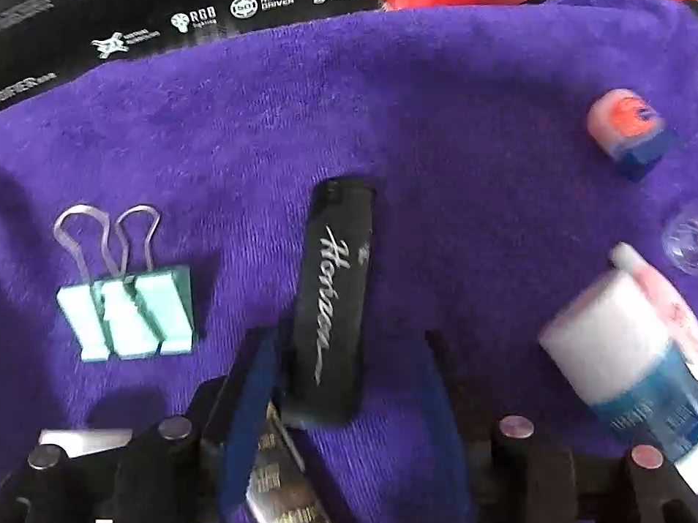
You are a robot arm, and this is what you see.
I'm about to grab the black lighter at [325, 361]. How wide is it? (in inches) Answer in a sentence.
Edge to edge, the black lighter at [325, 361] spans 0.8 inches.
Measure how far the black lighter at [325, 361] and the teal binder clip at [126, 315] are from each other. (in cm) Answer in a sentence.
The direct distance between the black lighter at [325, 361] and the teal binder clip at [126, 315] works out to 6.3 centimeters.
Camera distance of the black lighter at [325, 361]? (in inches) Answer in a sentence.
Along the camera's viewing axis, the black lighter at [325, 361] is 4.9 inches out.
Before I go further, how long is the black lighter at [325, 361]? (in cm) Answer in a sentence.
Measured along its longest side, the black lighter at [325, 361] is about 7.7 centimeters.
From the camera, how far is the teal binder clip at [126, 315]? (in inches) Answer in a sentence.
The camera is separated from the teal binder clip at [126, 315] by 4.9 inches.
